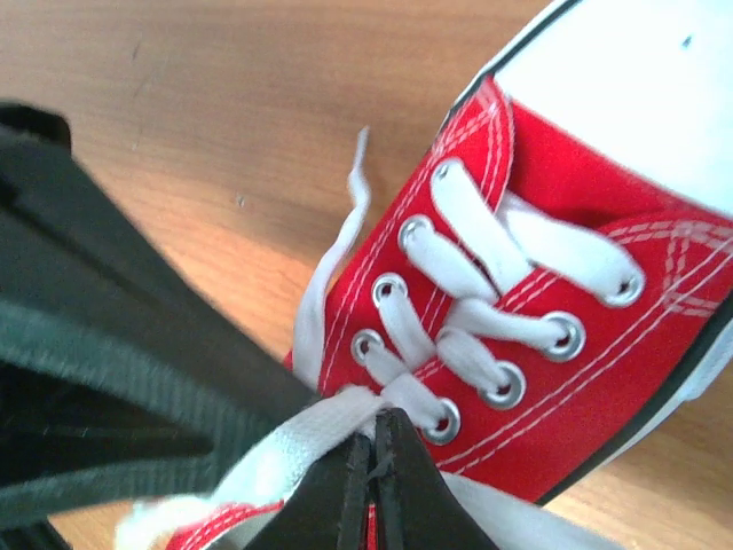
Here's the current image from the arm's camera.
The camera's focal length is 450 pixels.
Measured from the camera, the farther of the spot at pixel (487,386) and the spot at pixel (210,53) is the spot at pixel (210,53).
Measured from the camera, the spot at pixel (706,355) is 9 centimeters away.
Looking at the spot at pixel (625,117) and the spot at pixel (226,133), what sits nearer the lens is the spot at pixel (625,117).
